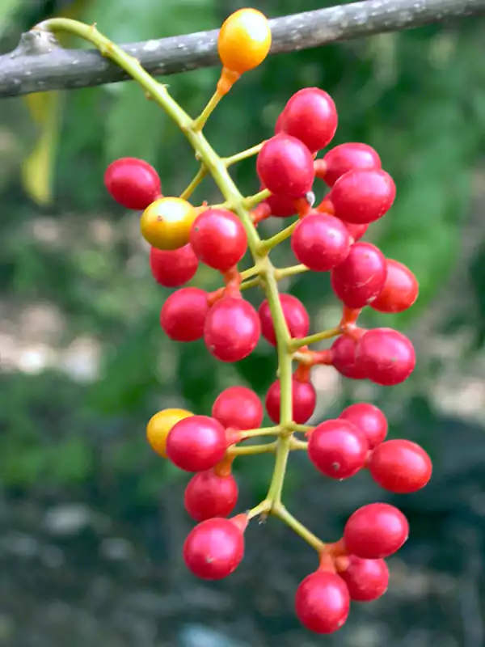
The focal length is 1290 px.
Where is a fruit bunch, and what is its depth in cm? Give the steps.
Position in the image: (280, 329)
Endpoints: (232, 19), (324, 630)
Span in the image = √((324 - 232)² + (630 - 19)²) = 618 px
Actual span ≈ 8.7 cm
Depth = focal length × actual span / span in the image = 1290 × 8.7 / 618 = 18.2 cm
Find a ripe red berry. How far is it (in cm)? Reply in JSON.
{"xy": [360, 276], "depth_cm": 18.0}
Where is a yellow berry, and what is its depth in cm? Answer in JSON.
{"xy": [244, 40], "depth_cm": 18.6}
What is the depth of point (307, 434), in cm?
18.1
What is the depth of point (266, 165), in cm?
17.8
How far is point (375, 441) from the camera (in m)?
0.191
